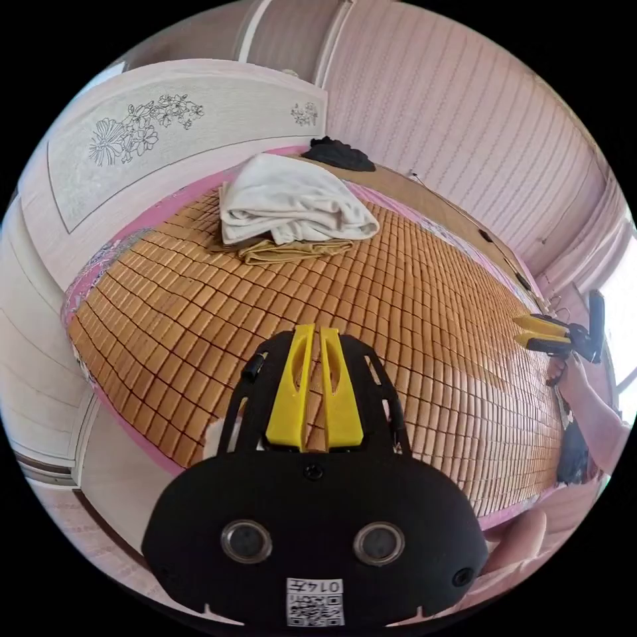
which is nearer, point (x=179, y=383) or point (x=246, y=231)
That's point (x=179, y=383).
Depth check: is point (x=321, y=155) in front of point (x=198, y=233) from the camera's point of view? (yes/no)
no
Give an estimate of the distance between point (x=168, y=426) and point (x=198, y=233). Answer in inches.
approx 14.7 in
